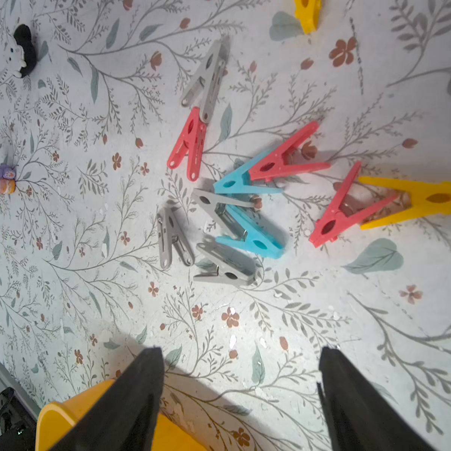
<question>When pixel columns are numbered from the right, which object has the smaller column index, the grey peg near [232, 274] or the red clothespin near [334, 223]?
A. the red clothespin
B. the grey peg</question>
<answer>A. the red clothespin</answer>
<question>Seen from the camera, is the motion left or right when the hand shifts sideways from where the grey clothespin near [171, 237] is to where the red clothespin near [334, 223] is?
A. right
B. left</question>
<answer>A. right</answer>
